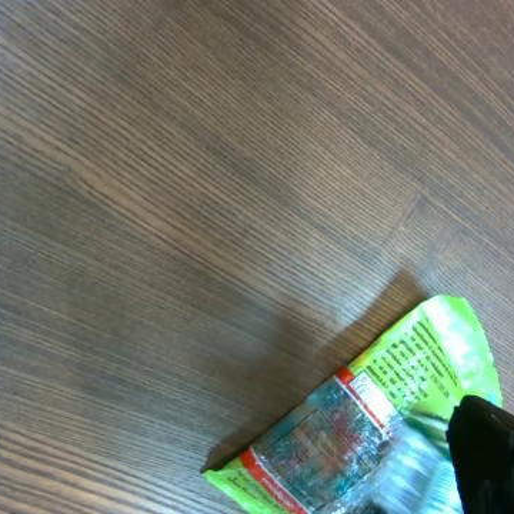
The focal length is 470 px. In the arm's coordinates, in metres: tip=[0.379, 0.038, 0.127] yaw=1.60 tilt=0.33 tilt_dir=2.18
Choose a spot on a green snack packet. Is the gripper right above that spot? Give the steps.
Green snack packet: at (309, 469)
Going straight down, the gripper lands at: (142, 250)
Offset right in the image: about 0.089 m
Offset up in the image: about -0.136 m
Image right, in the arm's axes = (cos(yaw), sin(yaw)) = (cos(1.60), sin(1.60)) = (-0.029, 1.000)
Image up, in the arm's axes = (-sin(yaw), cos(yaw)) = (-1.000, -0.029)
Move = offset right * image right + offset up * image up = 0.089 * (-0.029, 1.000) + (-0.136) * (-1.000, -0.029) = (0.133, 0.093) m
New position = tip + move = (0.379, 0.038) + (0.133, 0.093) = (0.512, 0.131) m
Distance to move = sqrt(0.133^2 + 0.093^2) = 0.162 m
Lined up (within 0.02 m)? 0.162 >= 0.02, so no
